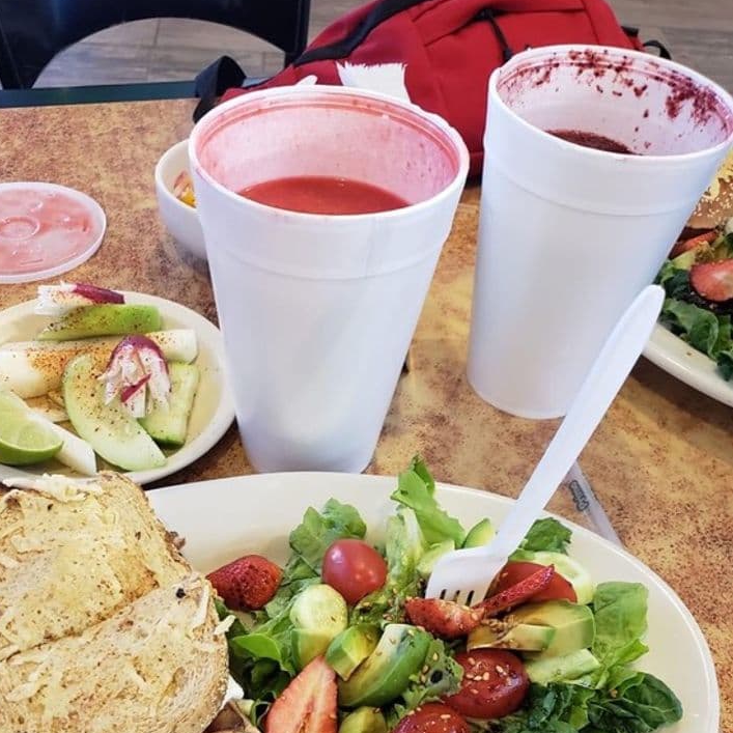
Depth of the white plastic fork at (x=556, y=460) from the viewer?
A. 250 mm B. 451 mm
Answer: B
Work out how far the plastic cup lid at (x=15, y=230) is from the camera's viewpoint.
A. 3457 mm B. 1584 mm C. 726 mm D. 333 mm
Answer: C
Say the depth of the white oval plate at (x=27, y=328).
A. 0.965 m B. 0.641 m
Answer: B
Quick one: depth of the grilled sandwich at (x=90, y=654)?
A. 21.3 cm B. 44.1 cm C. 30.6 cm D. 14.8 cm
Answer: B
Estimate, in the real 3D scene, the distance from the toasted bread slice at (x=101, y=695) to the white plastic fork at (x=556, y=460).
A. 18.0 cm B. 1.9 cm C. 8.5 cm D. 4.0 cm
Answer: A
